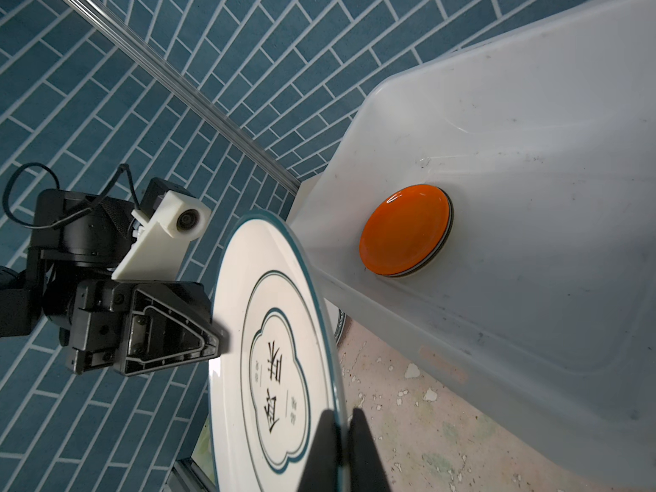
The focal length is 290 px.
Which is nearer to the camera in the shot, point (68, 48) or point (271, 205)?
point (68, 48)

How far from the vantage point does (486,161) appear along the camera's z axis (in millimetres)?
421

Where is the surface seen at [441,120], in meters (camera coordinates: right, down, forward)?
(0.178, -0.180, 0.447)

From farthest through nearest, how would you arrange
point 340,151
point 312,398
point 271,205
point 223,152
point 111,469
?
point 271,205 → point 223,152 → point 111,469 → point 340,151 → point 312,398

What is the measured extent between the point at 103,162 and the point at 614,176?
83.3cm

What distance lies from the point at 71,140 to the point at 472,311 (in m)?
0.763

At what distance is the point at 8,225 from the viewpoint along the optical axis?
1.690ft

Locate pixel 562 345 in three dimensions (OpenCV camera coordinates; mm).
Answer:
(220, 87, 255)

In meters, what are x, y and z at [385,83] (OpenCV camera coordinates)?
(0.091, -0.234, 0.450)

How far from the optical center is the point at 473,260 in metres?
0.359

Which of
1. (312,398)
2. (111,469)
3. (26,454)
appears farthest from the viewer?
(111,469)

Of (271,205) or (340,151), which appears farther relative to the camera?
(271,205)

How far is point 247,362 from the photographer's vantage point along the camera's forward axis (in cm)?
19.0

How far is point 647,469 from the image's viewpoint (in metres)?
0.105

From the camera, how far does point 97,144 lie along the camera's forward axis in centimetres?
61.4

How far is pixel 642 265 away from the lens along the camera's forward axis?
24.3cm

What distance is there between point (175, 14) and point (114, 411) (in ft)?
2.428

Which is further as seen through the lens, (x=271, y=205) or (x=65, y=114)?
(x=271, y=205)

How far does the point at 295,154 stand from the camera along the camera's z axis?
0.826m

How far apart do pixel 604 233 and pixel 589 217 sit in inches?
0.93

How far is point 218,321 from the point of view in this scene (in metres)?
0.210

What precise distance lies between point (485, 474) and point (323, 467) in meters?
0.278

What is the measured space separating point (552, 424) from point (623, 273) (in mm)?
208
